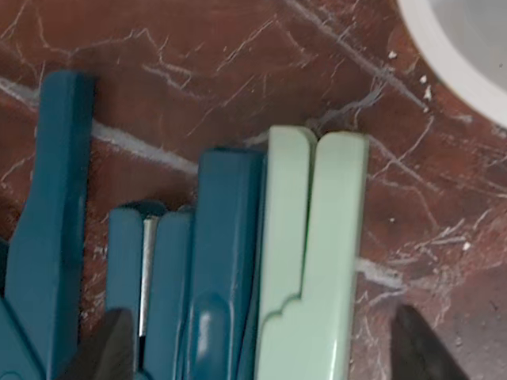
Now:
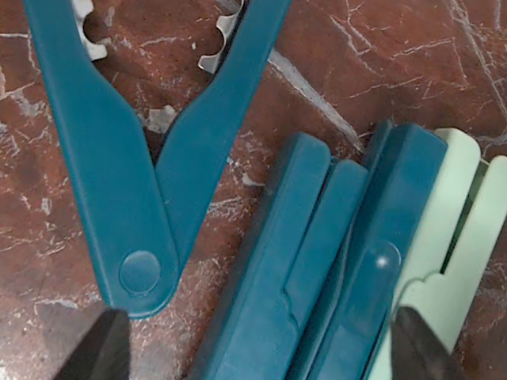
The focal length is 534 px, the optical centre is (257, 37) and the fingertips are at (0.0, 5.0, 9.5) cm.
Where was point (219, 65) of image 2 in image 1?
[34, 177]
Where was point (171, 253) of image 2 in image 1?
[31, 367]
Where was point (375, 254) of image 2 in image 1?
[198, 311]
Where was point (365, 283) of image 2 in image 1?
[197, 345]
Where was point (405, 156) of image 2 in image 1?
[203, 193]
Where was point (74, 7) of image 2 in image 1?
out of view
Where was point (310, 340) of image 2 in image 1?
out of view
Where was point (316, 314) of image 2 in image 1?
out of view
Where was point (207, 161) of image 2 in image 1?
[45, 270]
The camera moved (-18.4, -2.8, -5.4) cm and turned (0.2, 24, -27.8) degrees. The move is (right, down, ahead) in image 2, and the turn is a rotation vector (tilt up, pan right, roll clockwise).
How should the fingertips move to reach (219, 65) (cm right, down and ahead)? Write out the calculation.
Same point in image 1: (34, 177)
Lens distortion: small
Corrected for the turn = (34, 177) rotated by (-0.2, -24, 27.8) degrees = (-365, -1)
Disparity in x = -365 - 219 = -584 px
Pixels from centre = -365 - 257 = -622 px
Depth = (focal length * move right - pixels from centre * move ahead) / disparity = (534 * (-18.4) - (-622) * (-5.4)) / (-584) = (-9825.6 - 3358.8) / (-584) = -13184.4 / (-584) = 22.6 cm
Right of the camera = (x - centre x) * depth / focal length = (219 - 257) * 22.6 / 534 = -1.6 cm
Down from the camera = (y - centre y) * depth / focal length = (65 - 37) * 22.6 / 534 = 1.2 cm
From the fingertips = (right, down, depth) - fingertips = (-1.6, 1.2, 22.6) - (0.0, 5.0, 9.5) = (-1.6, -3.8, 13.1) cm
If I closed now, would that point be between the fingertips? no
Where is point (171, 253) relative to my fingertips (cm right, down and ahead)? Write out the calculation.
Same point in image 1: (31, 367)
Lens distortion: small
Corrected for the turn = (31, 367) rotated by (-0.2, -24, 27.8) degrees = (-528, 240)
Disparity in x = -528 - 171 = -699 px
Pixels from centre = -528 - 257 = -785 px
Depth = (focal length * move right - pixels from centre * move ahead) / disparity = (534 * (-18.4) - (-785) * (-5.4)) / (-699) = (-9825.6 - 4239) / (-699) = -14064.6 / (-699) = 20.1 cm
Right of the camera ≈ -3.3 cm
Down from the camera ≈ 7.7 cm
From the fingertips = (right, down, depth) - fingertips = (-3.3, 7.7, 20.1) - (0.0, 5.0, 9.5) = (-3.3, 2.7, 10.6) cm
If I closed now, would that point be between the fingertips? no
